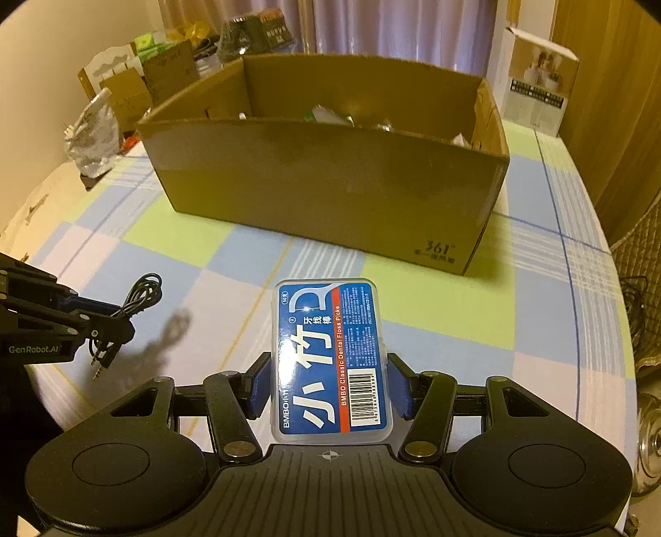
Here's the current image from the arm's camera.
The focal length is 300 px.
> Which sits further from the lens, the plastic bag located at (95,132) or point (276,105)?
plastic bag located at (95,132)
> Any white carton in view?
Yes
